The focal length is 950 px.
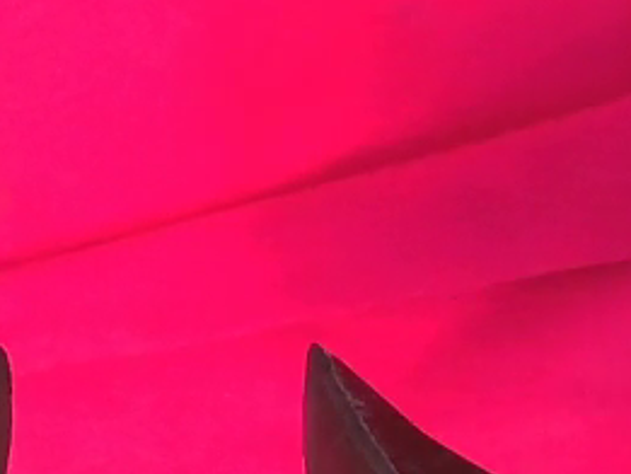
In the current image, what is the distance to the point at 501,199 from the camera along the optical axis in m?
0.191

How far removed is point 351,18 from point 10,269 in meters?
0.091

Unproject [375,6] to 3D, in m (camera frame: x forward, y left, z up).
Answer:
(0.185, -0.011, 0.044)

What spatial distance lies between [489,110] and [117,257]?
82mm

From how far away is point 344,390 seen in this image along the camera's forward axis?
0.125 meters

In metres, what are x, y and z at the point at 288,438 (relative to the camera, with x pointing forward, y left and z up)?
(0.208, 0.006, -0.044)

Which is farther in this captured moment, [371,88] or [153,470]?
[153,470]

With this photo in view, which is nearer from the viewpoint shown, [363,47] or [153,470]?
[363,47]

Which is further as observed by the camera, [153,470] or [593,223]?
[153,470]

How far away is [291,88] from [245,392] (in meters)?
0.066

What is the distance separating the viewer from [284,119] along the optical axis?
0.630 ft

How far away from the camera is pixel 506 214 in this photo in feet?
0.629

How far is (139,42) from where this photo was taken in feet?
0.625

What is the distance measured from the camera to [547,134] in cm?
18.8

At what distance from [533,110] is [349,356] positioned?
0.062 m

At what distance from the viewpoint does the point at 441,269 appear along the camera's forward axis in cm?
19.5

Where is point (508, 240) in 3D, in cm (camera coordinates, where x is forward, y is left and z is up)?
(19.3, -3.7, -0.1)

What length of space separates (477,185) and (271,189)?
4.0 centimetres

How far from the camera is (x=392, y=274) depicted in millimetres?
197

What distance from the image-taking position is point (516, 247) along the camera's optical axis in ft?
0.632

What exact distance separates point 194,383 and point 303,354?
25 mm
